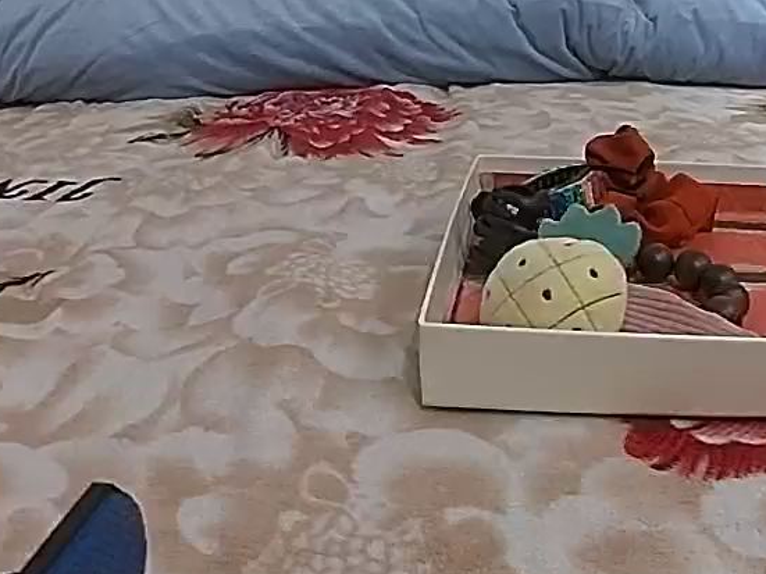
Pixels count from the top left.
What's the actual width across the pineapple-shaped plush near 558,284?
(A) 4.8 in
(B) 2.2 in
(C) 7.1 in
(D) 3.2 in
B
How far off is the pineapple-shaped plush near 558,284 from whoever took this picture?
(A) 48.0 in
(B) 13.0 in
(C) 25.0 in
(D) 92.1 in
B
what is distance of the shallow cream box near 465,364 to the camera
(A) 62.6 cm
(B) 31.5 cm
B
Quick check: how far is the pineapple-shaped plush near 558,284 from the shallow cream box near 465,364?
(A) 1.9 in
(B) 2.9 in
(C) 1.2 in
A
